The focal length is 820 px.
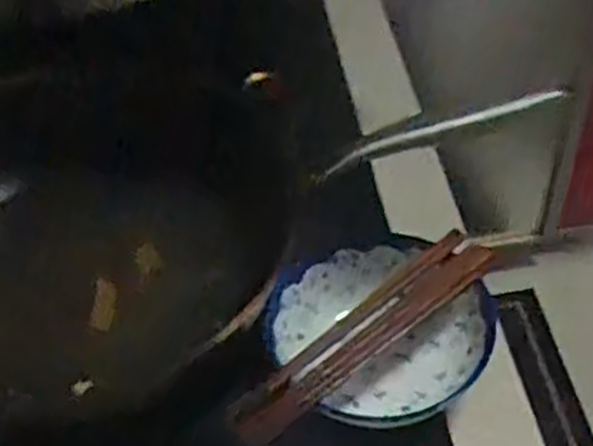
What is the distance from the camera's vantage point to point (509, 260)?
65.62 inches

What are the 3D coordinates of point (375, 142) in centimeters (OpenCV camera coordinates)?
(5.5, -5.5, 57.1)

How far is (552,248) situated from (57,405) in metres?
1.28

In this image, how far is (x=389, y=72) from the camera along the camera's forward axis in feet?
3.09

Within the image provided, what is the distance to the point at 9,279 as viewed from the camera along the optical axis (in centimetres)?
60.6

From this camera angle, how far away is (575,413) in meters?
1.48

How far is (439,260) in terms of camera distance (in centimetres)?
62.8

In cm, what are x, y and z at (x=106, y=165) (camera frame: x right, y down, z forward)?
(-20.3, -6.0, 92.4)

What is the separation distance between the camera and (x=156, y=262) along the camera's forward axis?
2.037 ft

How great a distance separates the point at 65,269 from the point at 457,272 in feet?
0.95

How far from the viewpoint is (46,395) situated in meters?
0.58

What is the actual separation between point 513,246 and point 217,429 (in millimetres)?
1175

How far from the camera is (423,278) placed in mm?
622

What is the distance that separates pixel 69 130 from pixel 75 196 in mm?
74

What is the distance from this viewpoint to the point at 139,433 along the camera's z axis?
1.915 ft

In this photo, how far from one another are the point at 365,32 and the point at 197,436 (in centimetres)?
51.3

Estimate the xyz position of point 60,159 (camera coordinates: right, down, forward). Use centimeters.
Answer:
(-24.6, -6.4, 90.8)

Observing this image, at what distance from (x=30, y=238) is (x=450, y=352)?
0.32 m
